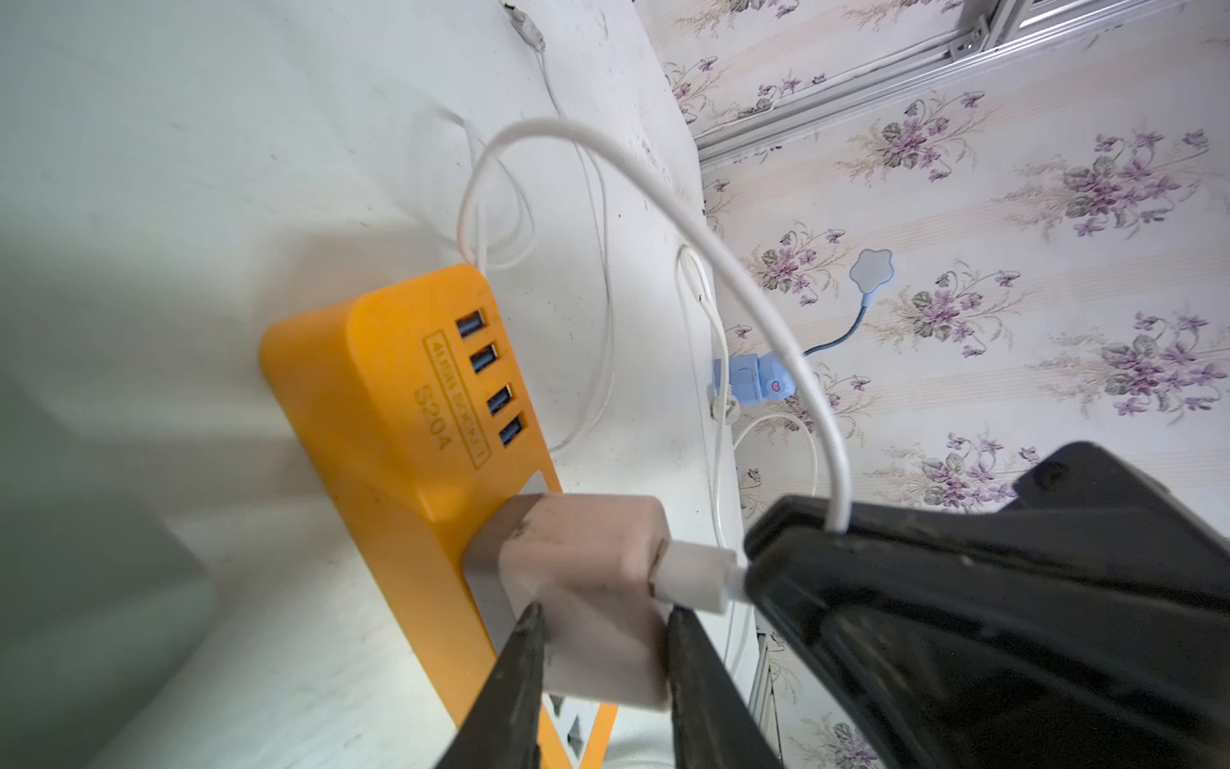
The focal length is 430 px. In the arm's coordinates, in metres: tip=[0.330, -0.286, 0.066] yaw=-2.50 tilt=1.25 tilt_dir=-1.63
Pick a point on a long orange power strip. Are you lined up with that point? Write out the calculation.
Long orange power strip: at (398, 411)
Going straight down, the gripper lands at: (609, 623)
Error right in the picture ≈ -0.038 m
Error up in the picture ≈ 0.040 m
Picture right, in the arm's axes = (cos(yaw), sin(yaw)) = (cos(-2.50), sin(-2.50)) = (-0.801, -0.598)
Picture up, in the arm's axes = (-sin(yaw), cos(yaw)) = (0.598, -0.801)
Move = error right · picture right + error up · picture up = -0.038 · (-0.801, -0.598) + 0.040 · (0.598, -0.801) = (0.054, -0.009) m
Target = tip + move = (0.330, -0.286) + (0.054, -0.009) = (0.384, -0.295) m
Distance to move = √(0.054² + (-0.009)²) = 0.055 m
Lined up (within 0.02 m)? 0.055 ≥ 0.02, so no
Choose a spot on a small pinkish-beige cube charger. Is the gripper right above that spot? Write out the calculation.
Small pinkish-beige cube charger: at (584, 565)
Going straight down, the gripper lands at: (609, 623)
Error right in the picture ≈ -0.015 m
Error up in the picture ≈ 0.011 m
Picture right, in the arm's axes = (cos(yaw), sin(yaw)) = (cos(-2.50), sin(-2.50)) = (-0.801, -0.598)
Picture up, in the arm's axes = (-sin(yaw), cos(yaw)) = (0.598, -0.801)
Move = error right · picture right + error up · picture up = -0.015 · (-0.801, -0.598) + 0.011 · (0.598, -0.801) = (0.019, 0.000) m
Target = tip + move = (0.330, -0.286) + (0.019, 0.000) = (0.349, -0.286) m
Distance to move = √(0.019² + 0.000²) = 0.019 m
Lined up (within 0.02 m)? 0.019 < 0.02, so yes
